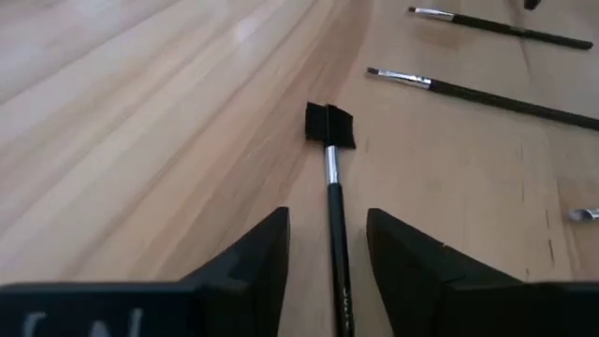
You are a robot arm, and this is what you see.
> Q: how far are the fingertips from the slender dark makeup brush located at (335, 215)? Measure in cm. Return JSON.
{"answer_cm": 0.5}
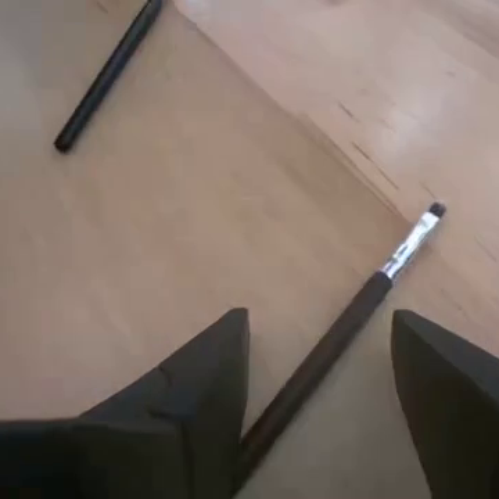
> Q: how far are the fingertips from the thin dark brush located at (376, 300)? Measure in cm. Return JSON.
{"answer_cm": 2.0}
